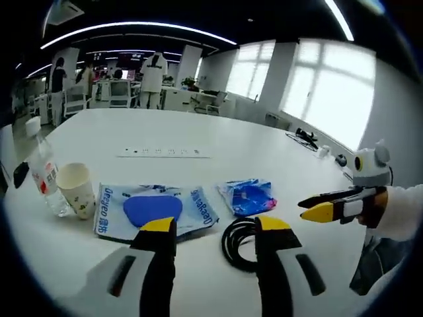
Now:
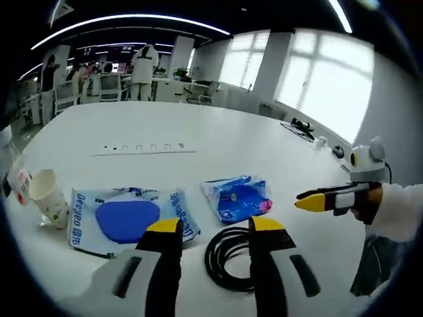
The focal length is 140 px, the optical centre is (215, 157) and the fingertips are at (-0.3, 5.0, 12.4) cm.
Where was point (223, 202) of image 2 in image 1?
[236, 198]
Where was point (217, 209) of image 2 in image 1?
[231, 204]
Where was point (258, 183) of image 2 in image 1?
[265, 185]
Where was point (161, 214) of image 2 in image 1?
[183, 207]
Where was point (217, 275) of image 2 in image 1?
[232, 256]
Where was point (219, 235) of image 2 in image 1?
[232, 225]
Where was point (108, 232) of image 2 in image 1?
[135, 222]
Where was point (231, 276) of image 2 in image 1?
[243, 259]
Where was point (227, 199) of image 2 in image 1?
[239, 196]
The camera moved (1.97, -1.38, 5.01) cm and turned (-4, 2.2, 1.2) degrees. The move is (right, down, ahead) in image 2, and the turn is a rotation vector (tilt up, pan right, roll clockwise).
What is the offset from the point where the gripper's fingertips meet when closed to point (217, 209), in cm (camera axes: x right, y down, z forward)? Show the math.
In image 1: (231, 204)
Lens distortion: small
Without the rotation = (231, 204) rotated by (4, -2.2, -1.2) degrees = (226, 193)
Parallax in y = 193 - 209 = -16 px
Pixels from centre = 193 - 157 = 36 px
Depth = (focal length * move down - pixels from centre * move ahead) / parallax = (140 * (-1.38) - 36 * 5.01) / (-16) = (-193.2 - 180.36) / (-16) = -373.56 / (-16) = 23.3 cm
Right of the camera: about 0.2 cm
Down from the camera: about 9.2 cm
Offset = (right, down, depth) - fingertips = (0.2, 9.2, 23.3) - (-0.3, 5.0, 12.4) = (0.5, 4.2, 10.9) cm
If I closed now, would that point be between the fingertips? no
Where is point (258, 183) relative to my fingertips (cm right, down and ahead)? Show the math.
In image 1: (265, 185)
Lens distortion: small
Without the rotation = (265, 185) rotated by (4, -2.2, -1.2) degrees = (259, 174)
Parallax in y = 174 - 183 = -9 px, too small to triangulate
Estimated depth: about 29.3 cm
Right of the camera: about 9.5 cm
Down from the camera: about 5.9 cm
Offset = (right, down, depth) - fingertips = (9.5, 5.9, 29.3) - (-0.3, 5.0, 12.4) = (9.8, 0.9, 16.9) cm
If I closed now, would that point be between the fingertips? no
